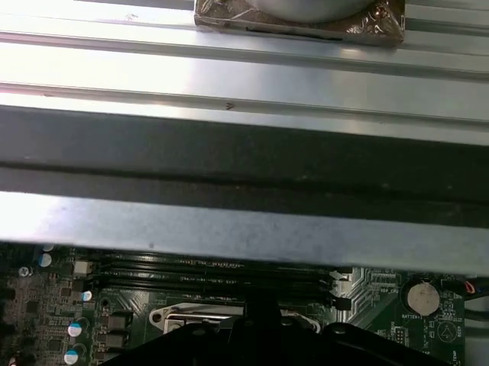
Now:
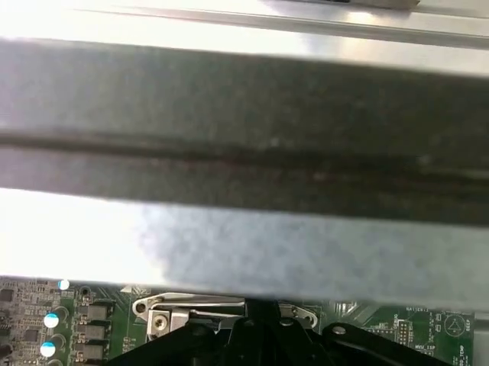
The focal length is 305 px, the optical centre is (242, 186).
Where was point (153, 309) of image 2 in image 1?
[168, 318]
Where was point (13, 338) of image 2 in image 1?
[37, 347]
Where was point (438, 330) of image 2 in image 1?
[432, 336]
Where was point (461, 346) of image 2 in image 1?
[454, 352]
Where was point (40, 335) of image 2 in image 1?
[63, 344]
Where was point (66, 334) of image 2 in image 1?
[87, 343]
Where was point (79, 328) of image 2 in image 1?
[99, 337]
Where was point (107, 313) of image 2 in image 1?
[125, 322]
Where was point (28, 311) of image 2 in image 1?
[52, 322]
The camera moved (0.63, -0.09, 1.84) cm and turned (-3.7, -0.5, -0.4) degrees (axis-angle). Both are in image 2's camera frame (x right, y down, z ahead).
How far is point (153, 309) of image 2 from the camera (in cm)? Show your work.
Same point in image 1: (168, 318)
Lens distortion: small
Without the rotation = (168, 318) rotated by (3.7, 0.5, 0.4) degrees = (172, 294)
Disparity in x = 172 - 153 = 19 px
Pixels from centre = 172 - 242 = -70 px
Depth = (focal length * move right - pixels from centre * move ahead) / disparity = (305 * 0.63 - (-70) * 1.84) / 19 = (192.15 - (-128.8)) / 19 = 320.95 / 19 = 16.9 cm
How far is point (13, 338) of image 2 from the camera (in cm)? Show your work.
Same point in image 1: (37, 347)
Lens distortion: small
Without the rotation = (37, 347) rotated by (3.7, 0.5, 0.4) degrees = (46, 320)
Disparity in x = 46 - 13 = 33 px
Pixels from centre = 46 - 242 = -196 px
Depth = (focal length * move right - pixels from centre * move ahead) / disparity = (305 * 0.63 - (-196) * 1.84) / 33 = (192.15 - (-360.64)) / 33 = 552.79 / 33 = 16.8 cm
